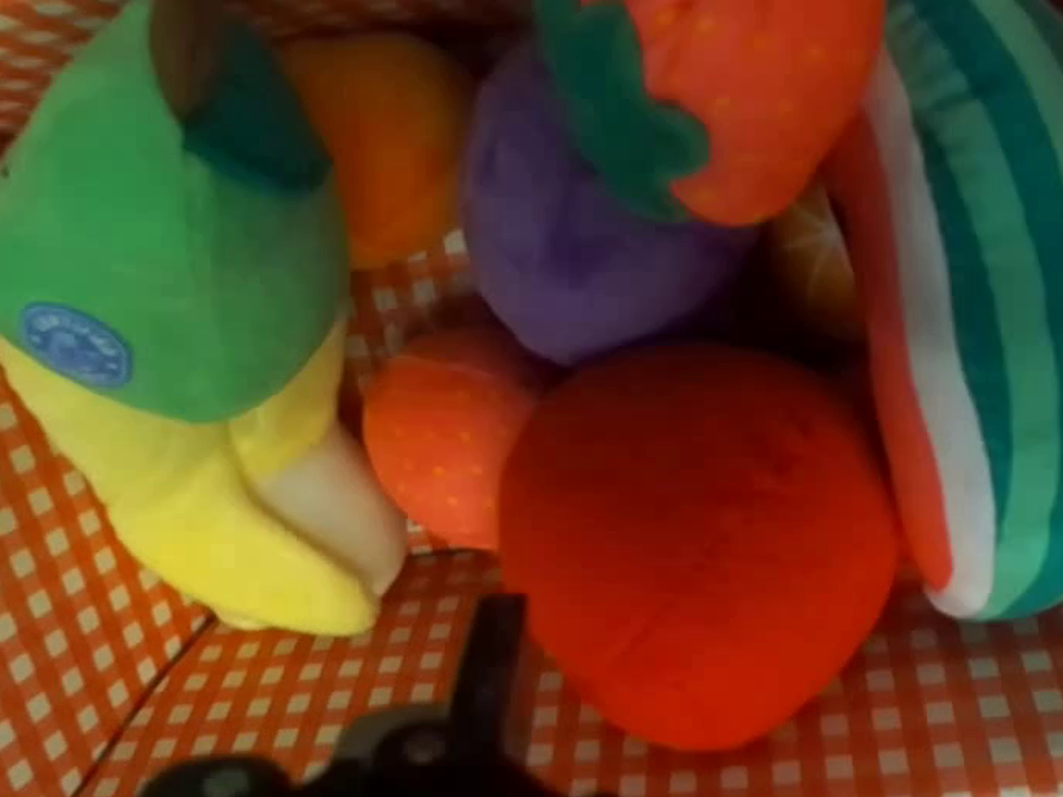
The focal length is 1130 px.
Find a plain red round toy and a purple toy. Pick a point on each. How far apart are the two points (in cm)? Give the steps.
Plain red round toy: pixel (699, 510), depth ≈ 19.5 cm
Purple toy: pixel (595, 275), depth ≈ 20.7 cm
Difference across the image ≈ 4.6 cm
Depth difference = 20.7 - 19.5 = 1.2 cm
Total distance = sqrt(difference across the image^2 + depth difference^2) = sqrt(4.6^2 + 1.2^2) = 4.8 cm
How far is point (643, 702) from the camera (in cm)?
20.1
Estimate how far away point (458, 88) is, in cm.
23.2
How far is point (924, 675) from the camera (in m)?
0.23
